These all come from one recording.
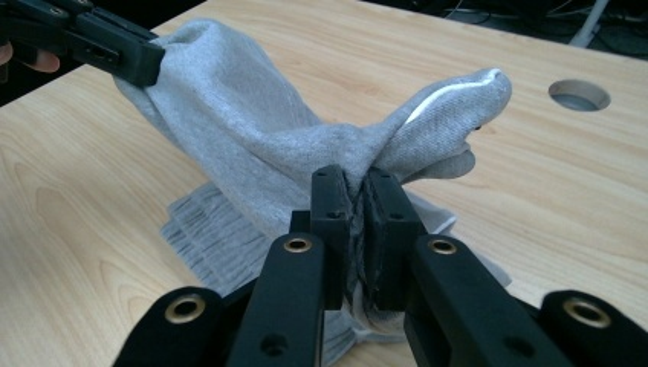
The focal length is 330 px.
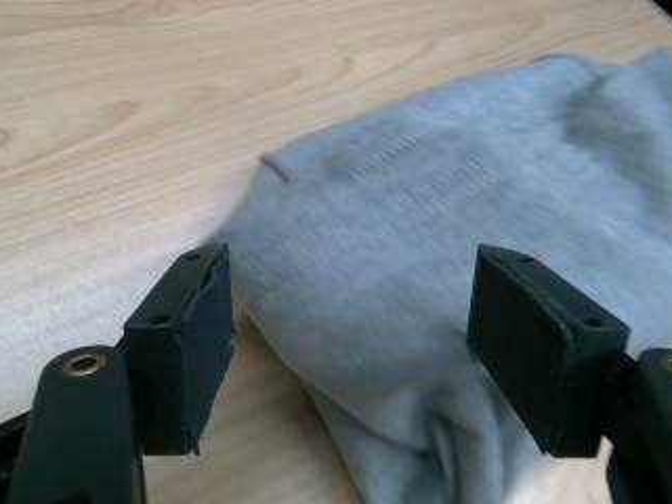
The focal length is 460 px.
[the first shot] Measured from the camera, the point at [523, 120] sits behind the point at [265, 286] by 0.239 m.
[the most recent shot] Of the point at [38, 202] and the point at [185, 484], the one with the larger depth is the point at [38, 202].
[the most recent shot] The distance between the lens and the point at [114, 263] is 0.155 m.
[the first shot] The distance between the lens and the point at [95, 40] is 0.169 m.
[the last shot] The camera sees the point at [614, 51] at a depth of 0.351 m.
